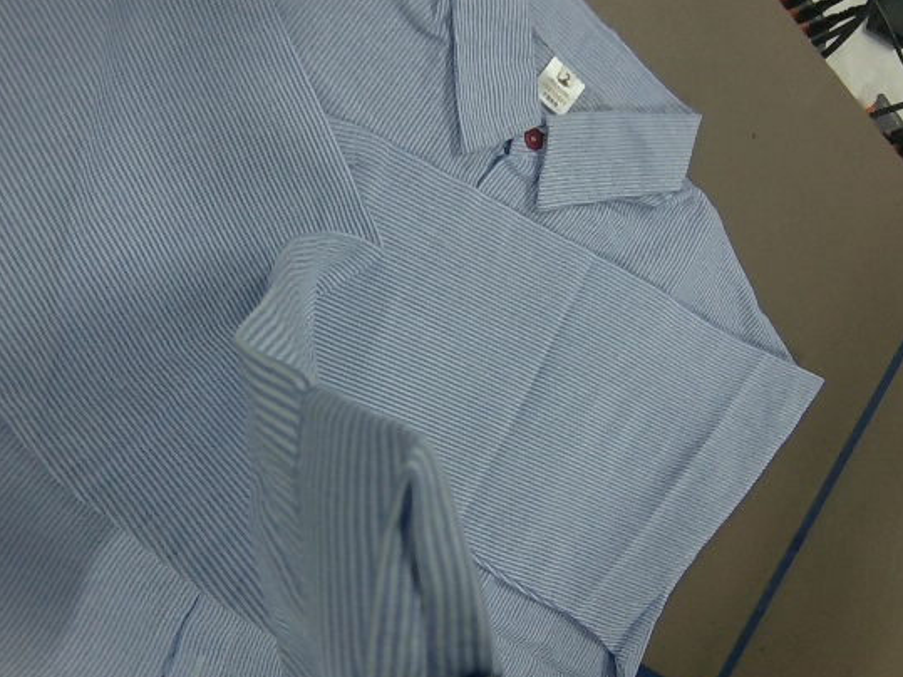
object width the label (mm) ... 25
